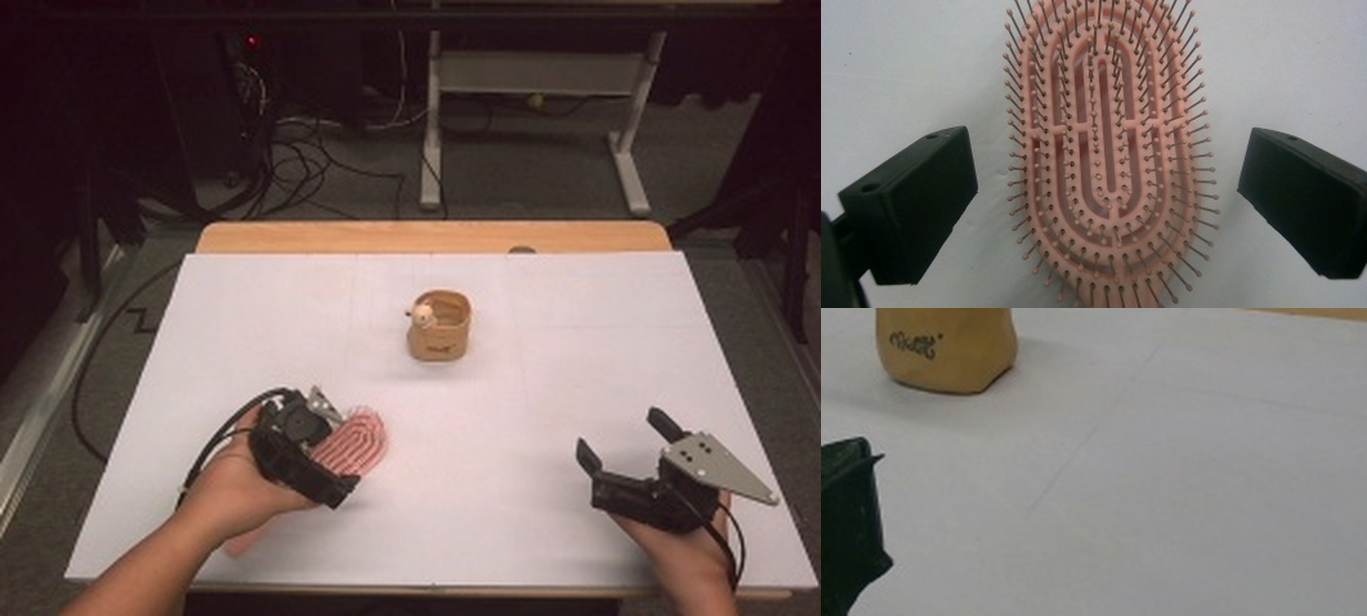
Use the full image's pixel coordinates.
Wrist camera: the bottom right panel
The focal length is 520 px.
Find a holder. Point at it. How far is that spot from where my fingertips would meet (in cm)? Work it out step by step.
Where the fingertips would meet: at (1130, 471), depth ≈ 11.2 cm
Holder: at (943, 313), depth ≈ 28.3 cm
Forward = object depth - fingertip depth = 28.3 - 11.2 = 17.1 cm
Right of the fingertips ≈ -8.9 cm
Down from the fingertips ≈ -7.6 cm
Distance = √(forward² + right² + down²) = √(17.1² + (-8.9)² + (-7.6)²) = 20.7 cm
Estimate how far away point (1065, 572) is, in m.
0.195
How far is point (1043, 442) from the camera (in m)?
0.267
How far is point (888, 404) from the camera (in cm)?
30.5
